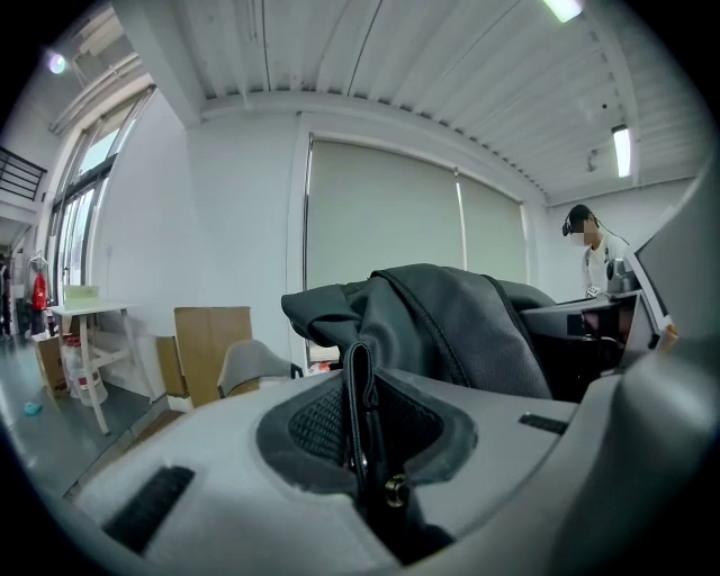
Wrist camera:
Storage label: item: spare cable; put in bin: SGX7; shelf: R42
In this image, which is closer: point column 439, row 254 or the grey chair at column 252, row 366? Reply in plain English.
For point column 439, row 254 versus the grey chair at column 252, row 366, closer to the camera is the grey chair at column 252, row 366.
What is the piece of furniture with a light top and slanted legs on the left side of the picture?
A table
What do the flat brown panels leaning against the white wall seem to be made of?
They seem to be made of cardboard.
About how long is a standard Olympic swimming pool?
50 metres
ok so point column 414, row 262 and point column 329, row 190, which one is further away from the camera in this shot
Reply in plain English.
Checking point column 414, row 262 against point column 329, row 190, the farther from the camera turns out to be point column 414, row 262.
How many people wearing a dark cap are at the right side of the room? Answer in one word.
One
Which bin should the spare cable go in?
The spare cable should go in bin SGX7.
